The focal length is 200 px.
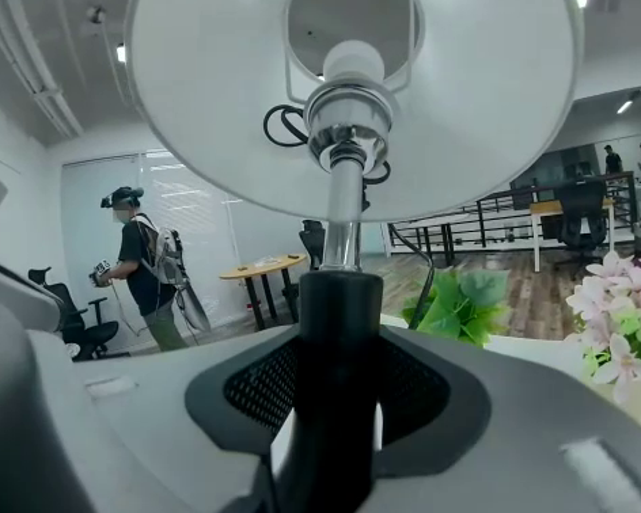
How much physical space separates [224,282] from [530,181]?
16.601ft

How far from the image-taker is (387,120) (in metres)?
0.096

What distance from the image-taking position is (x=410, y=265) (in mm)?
3413

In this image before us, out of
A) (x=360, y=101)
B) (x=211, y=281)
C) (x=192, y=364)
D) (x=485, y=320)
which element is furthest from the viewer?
(x=211, y=281)

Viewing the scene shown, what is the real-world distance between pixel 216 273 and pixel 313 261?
50.80 inches

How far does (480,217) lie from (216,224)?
4.109m

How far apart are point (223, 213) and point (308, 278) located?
9.699ft

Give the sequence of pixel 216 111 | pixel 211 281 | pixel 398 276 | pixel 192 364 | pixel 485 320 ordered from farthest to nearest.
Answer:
pixel 398 276 > pixel 211 281 > pixel 485 320 > pixel 216 111 > pixel 192 364

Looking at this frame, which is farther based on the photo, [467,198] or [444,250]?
[444,250]

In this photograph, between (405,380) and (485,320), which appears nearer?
(405,380)

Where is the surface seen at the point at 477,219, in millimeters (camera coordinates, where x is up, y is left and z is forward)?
(571, -2686, 2895)

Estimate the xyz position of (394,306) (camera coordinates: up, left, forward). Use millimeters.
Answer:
(-580, -826, 2243)

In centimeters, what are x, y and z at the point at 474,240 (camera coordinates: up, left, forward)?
(19.8, -266.9, 299.8)

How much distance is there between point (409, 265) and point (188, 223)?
3475mm

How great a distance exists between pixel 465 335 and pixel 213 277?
287.1 cm

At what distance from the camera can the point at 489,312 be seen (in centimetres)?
23.2

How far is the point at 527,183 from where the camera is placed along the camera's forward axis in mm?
2322

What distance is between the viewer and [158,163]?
7.212ft

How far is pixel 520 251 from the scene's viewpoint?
237.7 centimetres

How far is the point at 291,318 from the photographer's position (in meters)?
2.465

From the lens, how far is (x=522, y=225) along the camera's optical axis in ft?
7.851

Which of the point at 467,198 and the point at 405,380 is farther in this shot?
the point at 467,198

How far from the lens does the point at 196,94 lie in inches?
4.03
